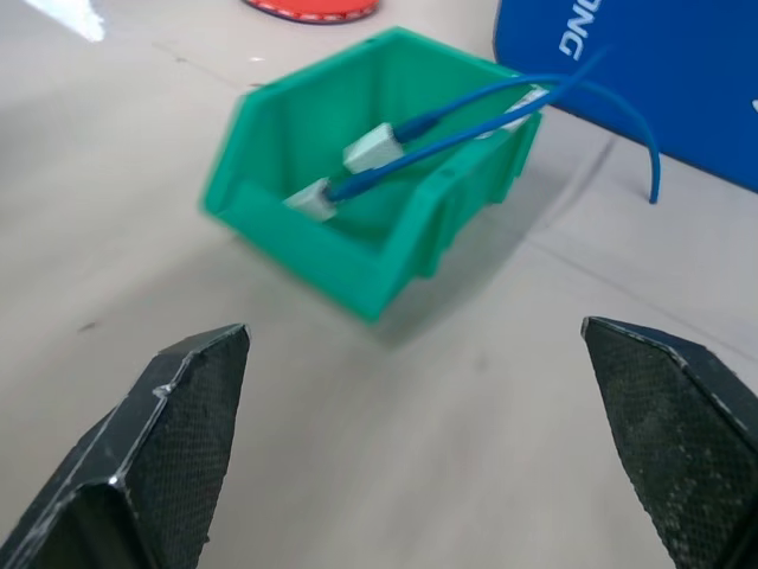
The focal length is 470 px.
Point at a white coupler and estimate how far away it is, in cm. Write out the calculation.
Position in the image: (376, 147)
Edges: (344, 165), (394, 138)
Size in the image = √((394 - 344)² + (165 - 138)²) = 57 px
Physical size ≈ 3.5 cm
Distance = focal length · physical size / size in the image = 470 · 3.5 / 57 = 28.9 cm
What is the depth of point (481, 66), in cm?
28.9
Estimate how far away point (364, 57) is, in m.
0.276
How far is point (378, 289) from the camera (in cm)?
21.4
